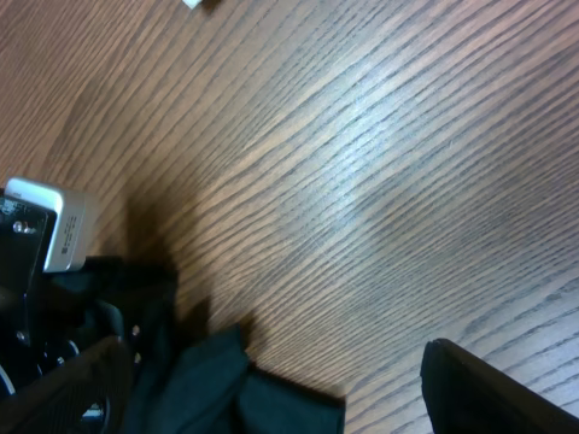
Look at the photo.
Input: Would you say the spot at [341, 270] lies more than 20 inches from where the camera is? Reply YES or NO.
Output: NO
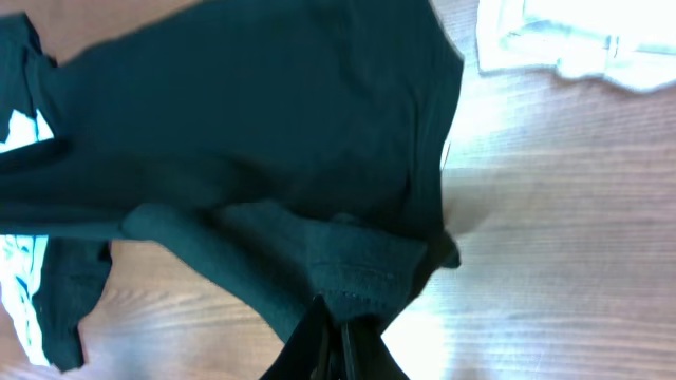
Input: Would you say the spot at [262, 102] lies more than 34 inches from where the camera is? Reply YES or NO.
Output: NO
